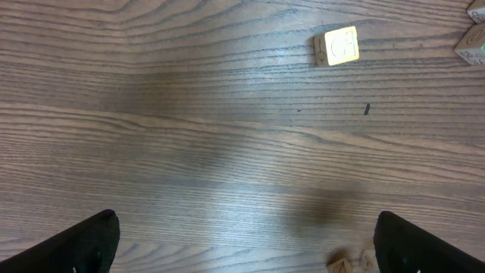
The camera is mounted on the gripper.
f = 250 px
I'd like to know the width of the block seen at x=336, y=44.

It measures about 3.8 centimeters.

